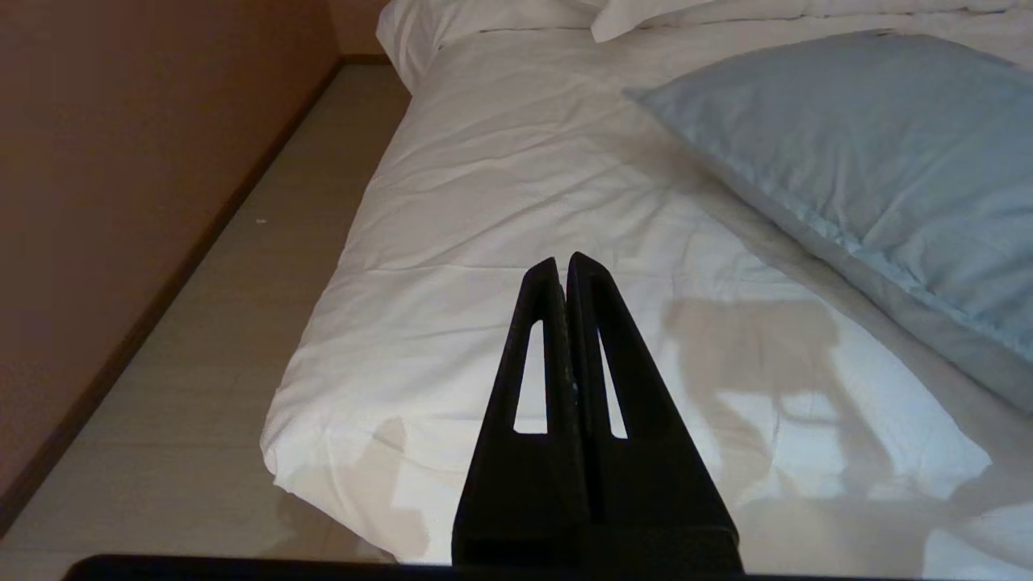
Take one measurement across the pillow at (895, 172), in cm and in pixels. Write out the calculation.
Actual span ≈ 21.5 cm
Opposite edges: (825, 260), (989, 56)
Apparent span = √((989 − 825)² + (260 − 56)²) = 262 px
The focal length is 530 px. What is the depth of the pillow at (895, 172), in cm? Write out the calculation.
Depth = focal length × actual span / apparent span = 530 × 21.5 / 262 = 43.5 cm
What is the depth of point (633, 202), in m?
0.579
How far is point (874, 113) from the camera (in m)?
0.435
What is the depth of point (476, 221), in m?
0.561
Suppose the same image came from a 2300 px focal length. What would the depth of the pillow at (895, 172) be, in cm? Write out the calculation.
Depth = focal length × actual span / apparent span = 2300 × 21.5 / 262 = 188.7 cm
